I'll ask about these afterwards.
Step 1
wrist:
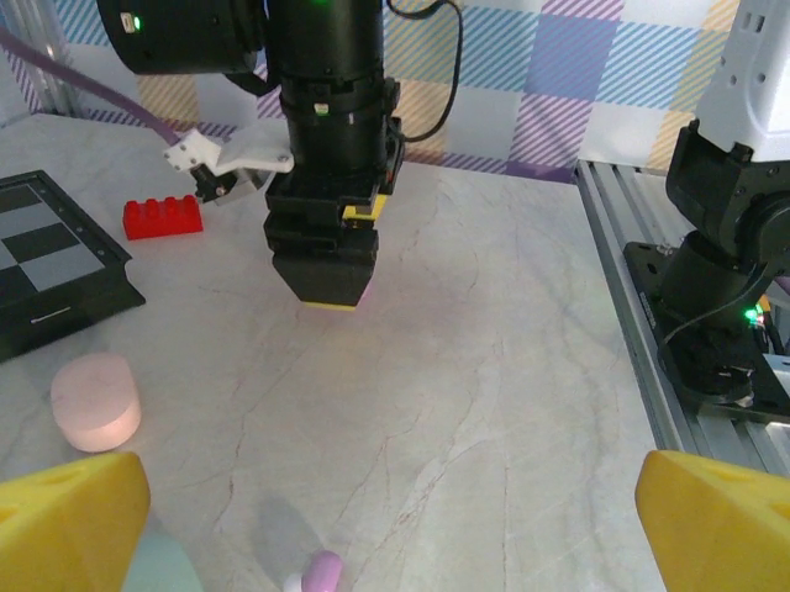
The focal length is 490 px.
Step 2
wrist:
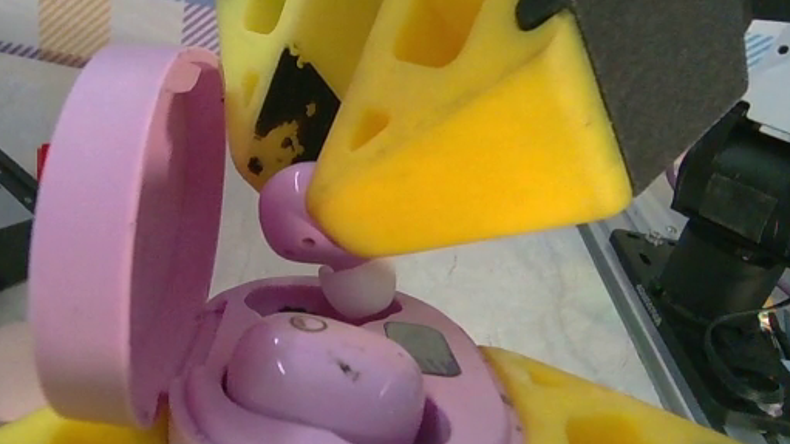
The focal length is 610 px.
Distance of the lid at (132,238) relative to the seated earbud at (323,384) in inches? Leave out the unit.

0.9

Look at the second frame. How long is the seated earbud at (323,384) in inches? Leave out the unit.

0.8

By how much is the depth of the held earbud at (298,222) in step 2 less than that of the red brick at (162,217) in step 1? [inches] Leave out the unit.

13.6

